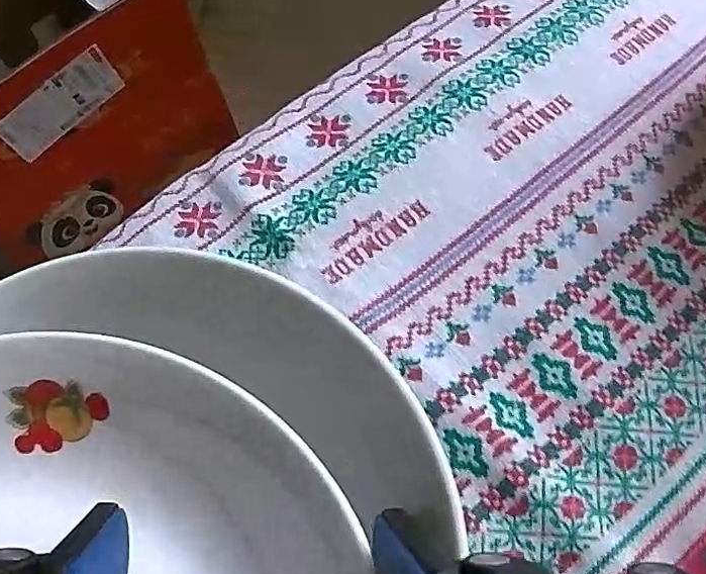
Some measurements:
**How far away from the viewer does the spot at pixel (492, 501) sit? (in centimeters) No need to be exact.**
19 centimeters

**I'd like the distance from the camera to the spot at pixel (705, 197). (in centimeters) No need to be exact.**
23 centimeters

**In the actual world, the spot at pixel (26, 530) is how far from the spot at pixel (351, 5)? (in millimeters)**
1092 millimeters

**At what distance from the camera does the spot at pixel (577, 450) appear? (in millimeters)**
196 millimeters

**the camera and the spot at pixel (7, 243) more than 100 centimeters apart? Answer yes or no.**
No

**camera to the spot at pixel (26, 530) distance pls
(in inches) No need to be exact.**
6 inches

